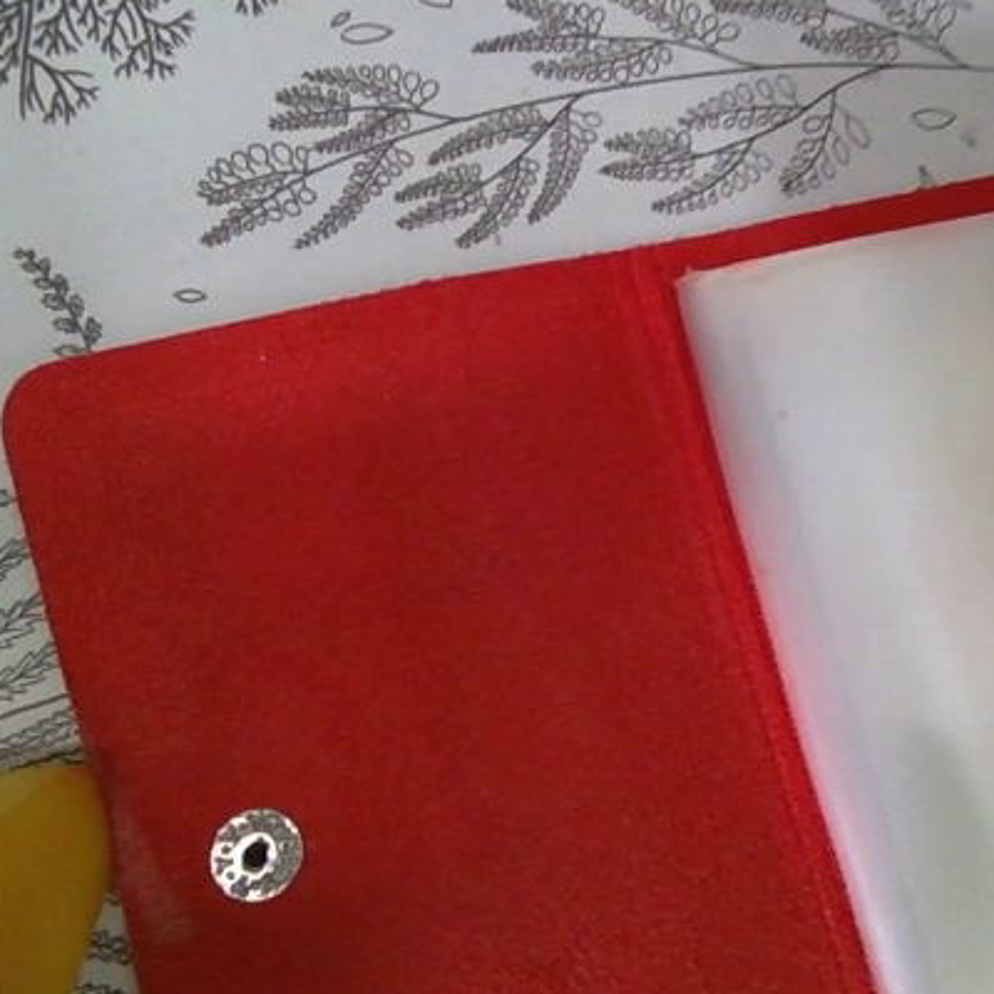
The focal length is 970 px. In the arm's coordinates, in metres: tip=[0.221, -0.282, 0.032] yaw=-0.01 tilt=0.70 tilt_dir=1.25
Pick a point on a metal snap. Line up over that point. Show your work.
Metal snap: pixel (257, 856)
Where the gripper would land: (555, 787)
Error right in the image ≈ -0.032 m
Error up in the image ≈ -0.006 m
Image right, in the arm's axes = (cos(yaw), sin(yaw)) = (cos(-0.01), sin(-0.01)) = (1.000, -0.010)
Image up, in the arm's axes = (-sin(yaw), cos(yaw)) = (0.010, 1.000)
Move = error right × image right + error up × image up = -0.032 × (1.000, -0.010) + (-0.006) × (0.010, 1.000) = (-0.032, -0.006) m
Target = tip + move = (0.221, -0.282) + (-0.032, -0.006) = (0.189, -0.288) m
Distance to move = √((-0.032)² + (-0.006)²) = 0.033 m
Lined up before the move (within 0.02 m)? 0.033 ≥ 0.02, so no
